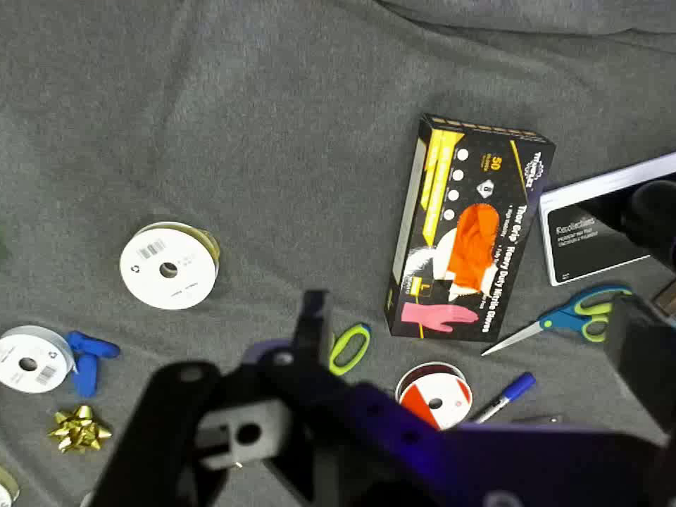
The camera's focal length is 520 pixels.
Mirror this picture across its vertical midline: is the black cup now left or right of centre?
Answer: Left.
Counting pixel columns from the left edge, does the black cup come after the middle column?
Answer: Yes.
